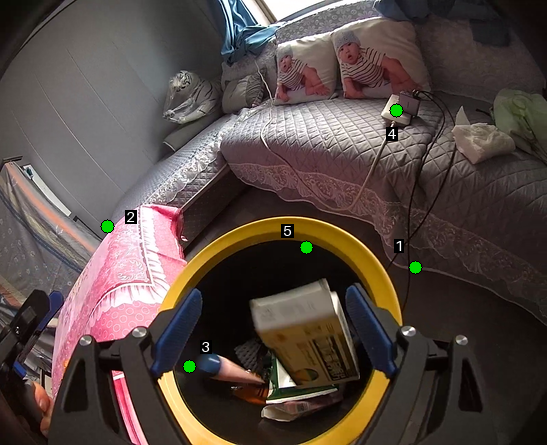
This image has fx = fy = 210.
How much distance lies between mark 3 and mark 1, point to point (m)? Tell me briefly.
That's roughly 0.557 m.
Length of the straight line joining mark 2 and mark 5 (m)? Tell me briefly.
They're about 2.157 m apart.
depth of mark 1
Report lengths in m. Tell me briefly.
About 0.469 m.
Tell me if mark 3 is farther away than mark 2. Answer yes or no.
no
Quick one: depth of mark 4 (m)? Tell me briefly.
About 0.427 m from the camera.
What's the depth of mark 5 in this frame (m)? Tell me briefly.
The depth is 0.234 m.
